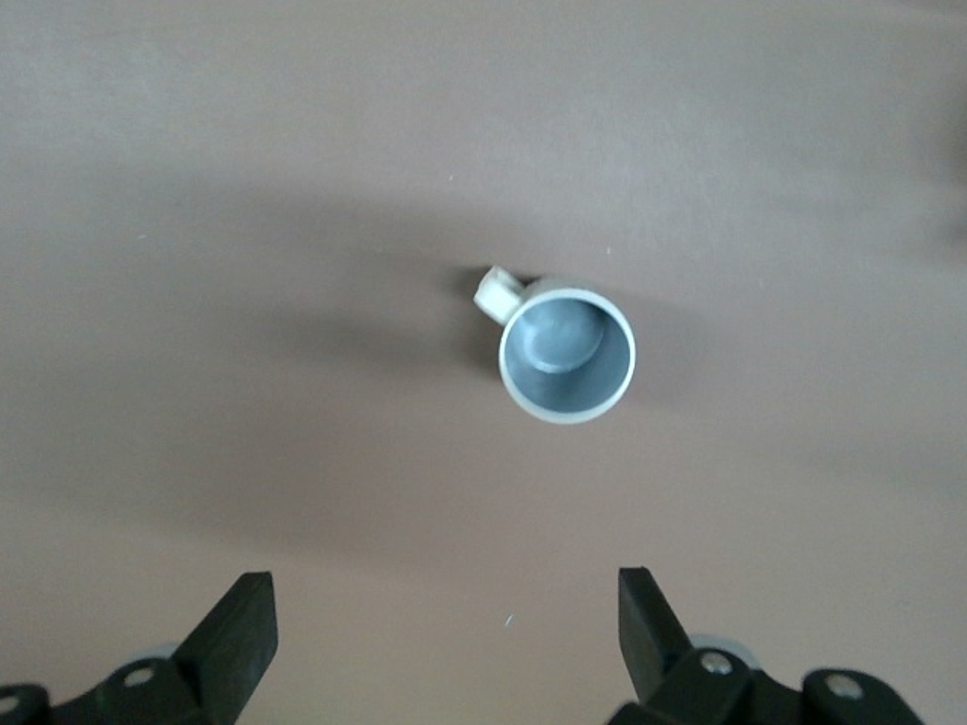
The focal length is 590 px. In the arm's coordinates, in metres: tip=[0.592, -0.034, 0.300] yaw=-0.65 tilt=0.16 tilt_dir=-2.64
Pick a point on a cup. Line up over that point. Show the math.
Cup: pixel (568, 354)
Going straight down, the gripper lands at: (495, 340)
Error right in the image: about 0.055 m
Error up in the image: about -0.007 m
Image right, in the arm's axes = (cos(yaw), sin(yaw)) = (cos(-0.65), sin(-0.65)) = (0.796, -0.605)
Image up, in the arm's axes = (-sin(yaw), cos(yaw)) = (0.605, 0.796)
Move = error right * image right + error up * image up = 0.055 * (0.796, -0.605) + (-0.007) * (0.605, 0.796) = (0.040, -0.039) m
Goal = tip + move = (0.592, -0.034) + (0.040, -0.039) = (0.632, -0.073) m
Distance to move = sqrt(0.040^2 + (-0.039)^2) = 0.056 m
Already lined up (within 0.02 m)? 0.056 >= 0.02, so no
